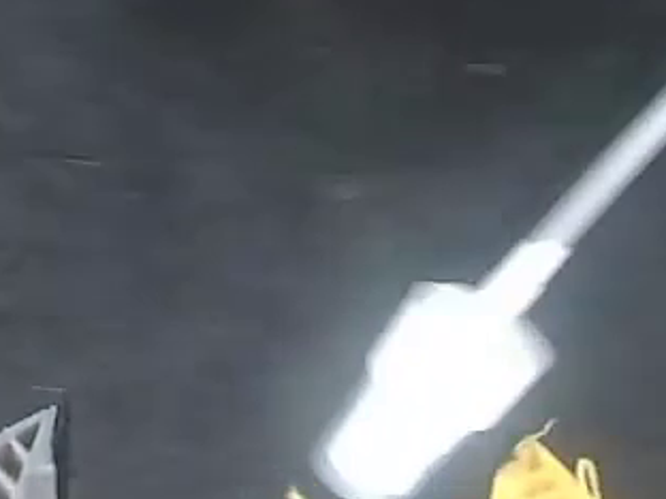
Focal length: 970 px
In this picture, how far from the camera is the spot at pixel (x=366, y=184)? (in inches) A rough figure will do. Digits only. 7
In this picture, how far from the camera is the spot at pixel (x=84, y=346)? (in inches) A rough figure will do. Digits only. 7
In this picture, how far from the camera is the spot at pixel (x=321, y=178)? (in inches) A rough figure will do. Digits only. 7
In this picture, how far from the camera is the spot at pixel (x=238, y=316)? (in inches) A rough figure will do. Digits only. 7
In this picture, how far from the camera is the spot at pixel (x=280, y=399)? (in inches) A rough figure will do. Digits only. 8
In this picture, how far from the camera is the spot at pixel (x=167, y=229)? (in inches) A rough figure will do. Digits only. 7
